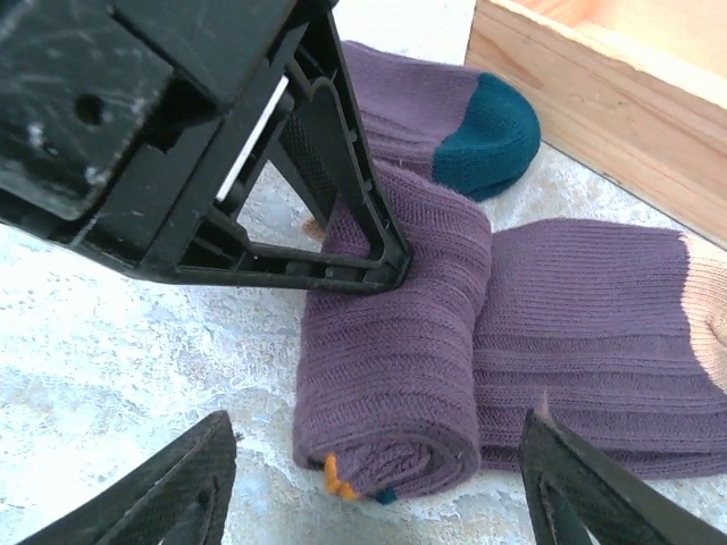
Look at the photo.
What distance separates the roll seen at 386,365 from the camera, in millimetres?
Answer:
Around 121 mm.
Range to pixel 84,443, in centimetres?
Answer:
The camera is 13.7 cm from pixel 84,443.
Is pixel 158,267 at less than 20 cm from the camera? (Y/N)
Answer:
Y
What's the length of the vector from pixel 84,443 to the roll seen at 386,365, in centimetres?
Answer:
approx 9.9 cm
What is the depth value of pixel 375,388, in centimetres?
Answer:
Close to 11.7 cm.
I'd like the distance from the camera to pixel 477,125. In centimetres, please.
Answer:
I'd say 19.5 cm.
